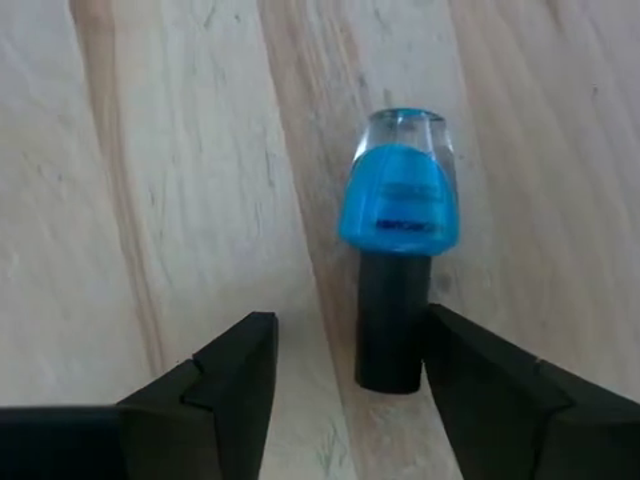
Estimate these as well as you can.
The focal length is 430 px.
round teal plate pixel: No round teal plate visible
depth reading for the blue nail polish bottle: 9.1 centimeters
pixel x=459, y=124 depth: 10.6 centimeters
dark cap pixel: x=394, y=335
